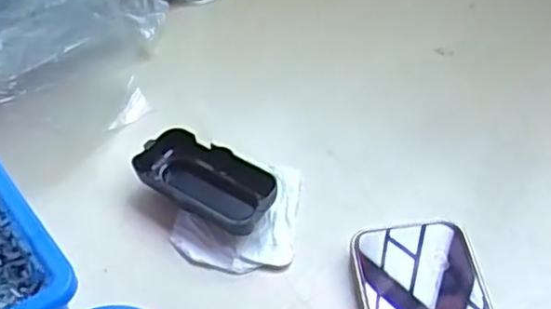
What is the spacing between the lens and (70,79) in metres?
0.53

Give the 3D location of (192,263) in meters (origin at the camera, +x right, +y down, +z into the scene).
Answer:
(-0.058, 0.076, 0.462)

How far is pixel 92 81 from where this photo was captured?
1.810 ft

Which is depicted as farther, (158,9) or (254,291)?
(158,9)

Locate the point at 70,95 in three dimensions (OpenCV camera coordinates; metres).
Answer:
(-0.163, -0.047, 0.531)

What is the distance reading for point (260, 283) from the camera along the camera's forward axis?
0.45 meters

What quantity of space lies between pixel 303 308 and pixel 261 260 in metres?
0.04

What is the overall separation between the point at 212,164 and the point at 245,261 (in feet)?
0.28

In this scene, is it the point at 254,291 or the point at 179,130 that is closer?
the point at 254,291

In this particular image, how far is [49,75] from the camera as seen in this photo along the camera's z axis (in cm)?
51.8

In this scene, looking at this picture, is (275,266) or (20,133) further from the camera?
(20,133)

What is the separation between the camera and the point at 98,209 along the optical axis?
19.84 inches

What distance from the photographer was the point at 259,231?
18.66 inches

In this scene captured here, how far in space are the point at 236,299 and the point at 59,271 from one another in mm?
116

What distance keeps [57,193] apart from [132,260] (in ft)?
0.30

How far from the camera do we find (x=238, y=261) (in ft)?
1.50

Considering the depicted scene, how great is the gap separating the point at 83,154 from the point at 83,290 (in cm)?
12.8

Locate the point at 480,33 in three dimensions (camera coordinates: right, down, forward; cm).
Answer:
(21.7, -12.7, 69.3)

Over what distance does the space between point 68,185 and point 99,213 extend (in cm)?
4.0

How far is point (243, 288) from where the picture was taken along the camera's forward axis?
44.6cm

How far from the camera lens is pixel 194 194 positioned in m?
0.50

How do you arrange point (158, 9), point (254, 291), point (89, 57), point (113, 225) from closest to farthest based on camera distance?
point (254, 291), point (113, 225), point (89, 57), point (158, 9)

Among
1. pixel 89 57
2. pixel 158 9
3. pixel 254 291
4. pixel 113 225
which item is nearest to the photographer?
pixel 254 291
